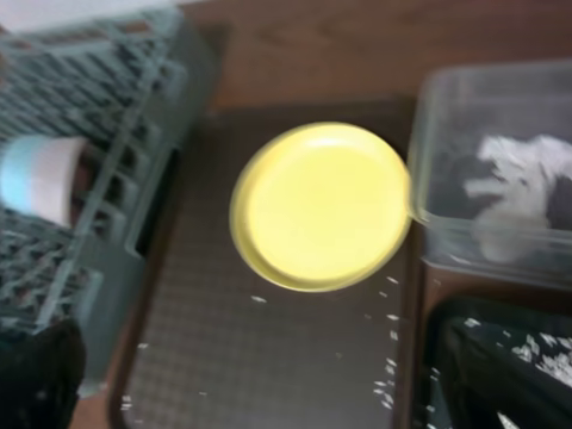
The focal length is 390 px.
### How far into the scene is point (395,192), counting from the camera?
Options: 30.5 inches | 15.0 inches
15.0 inches

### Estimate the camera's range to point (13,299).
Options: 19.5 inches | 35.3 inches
19.5 inches

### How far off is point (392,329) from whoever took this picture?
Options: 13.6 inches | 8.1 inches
13.6 inches

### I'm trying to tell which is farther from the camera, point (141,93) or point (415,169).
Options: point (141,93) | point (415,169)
point (141,93)

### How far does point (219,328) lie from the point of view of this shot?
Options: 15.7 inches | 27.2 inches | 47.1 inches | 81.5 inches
15.7 inches

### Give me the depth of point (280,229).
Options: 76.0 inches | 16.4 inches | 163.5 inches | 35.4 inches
16.4 inches

